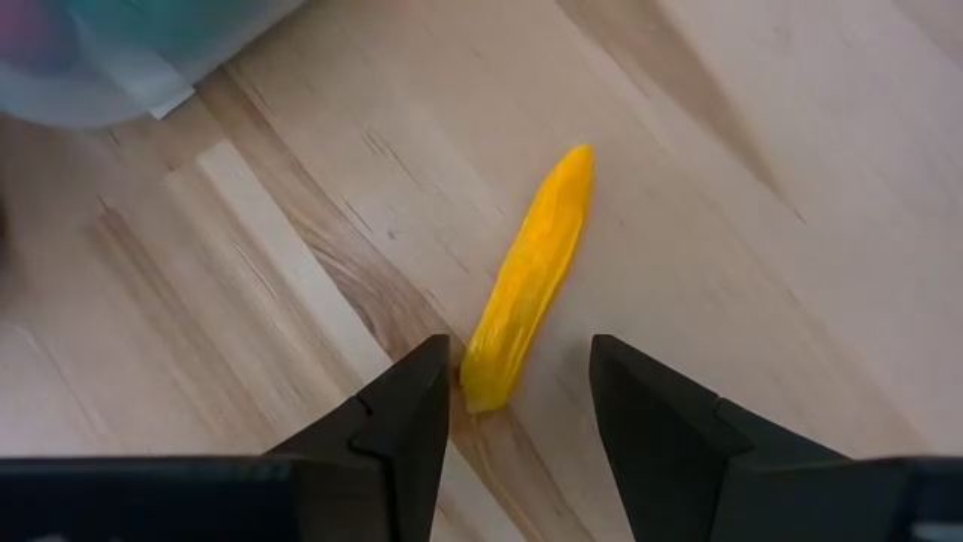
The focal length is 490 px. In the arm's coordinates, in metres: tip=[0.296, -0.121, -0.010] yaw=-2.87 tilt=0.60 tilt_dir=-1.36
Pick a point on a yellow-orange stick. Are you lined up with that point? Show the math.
Yellow-orange stick: pixel (546, 241)
Spot straight below the gripper: (529, 360)
Offset right in the image ≈ 0.003 m
Offset up in the image ≈ 0.027 m
Image right, in the arm's axes = (cos(yaw), sin(yaw)) = (cos(-2.87), sin(-2.87)) = (-0.963, -0.268)
Image up, in the arm's axes = (-sin(yaw), cos(yaw)) = (0.268, -0.963)
Move = offset right * image right + offset up * image up = 0.003 * (-0.963, -0.268) + 0.027 * (0.268, -0.963) = (0.004, -0.027) m
New position = tip + move = (0.296, -0.121) + (0.004, -0.027) = (0.300, -0.148) m
Distance to move = sqrt(0.004^2 + (-0.027)^2) = 0.027 m
Lined up (within 0.02 m)? 0.027 >= 0.02, so no
